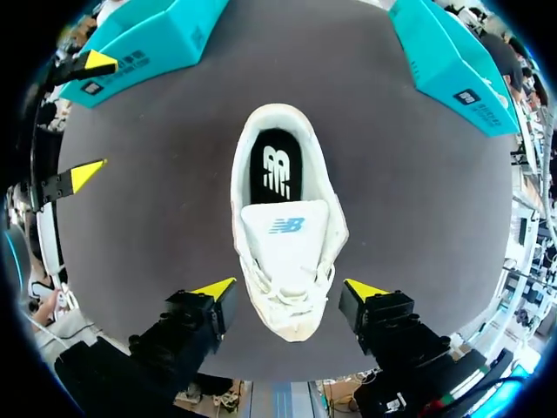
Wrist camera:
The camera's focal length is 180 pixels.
> I'd like the distance from the camera to the spot at pixel x=178, y=125. A rough figure will do. Don't use digits.
twenty-two centimetres
> Find the depth of the spot at pixel x=387, y=254. A rough figure will do. Don't use digits.
twenty-seven centimetres
> Measure the straight-line distance from the spot at pixel x=354, y=162 to the spot at pixel x=399, y=78. A rough figure will do. Don't use digits.
twenty-two centimetres
